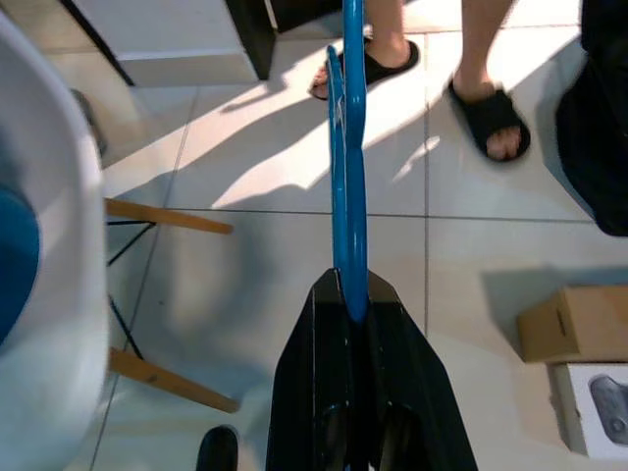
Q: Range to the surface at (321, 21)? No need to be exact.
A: 103 cm.
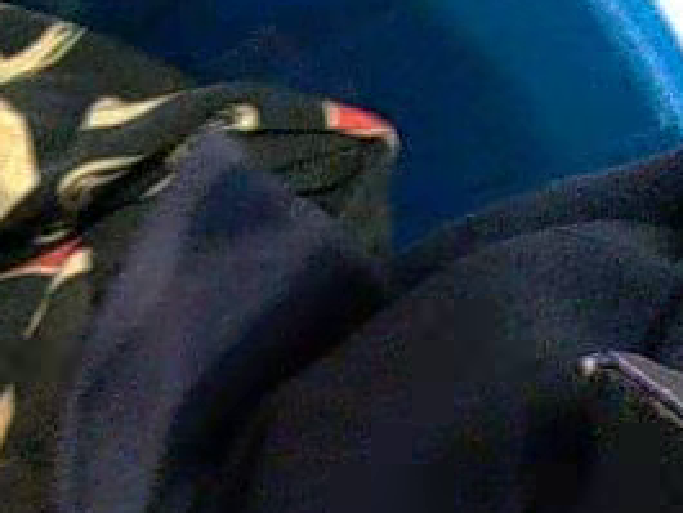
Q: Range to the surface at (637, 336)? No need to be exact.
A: 13 cm.
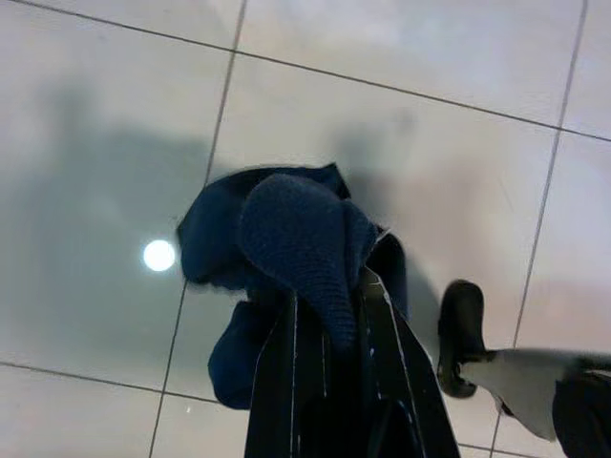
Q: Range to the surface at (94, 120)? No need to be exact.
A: 64 cm.
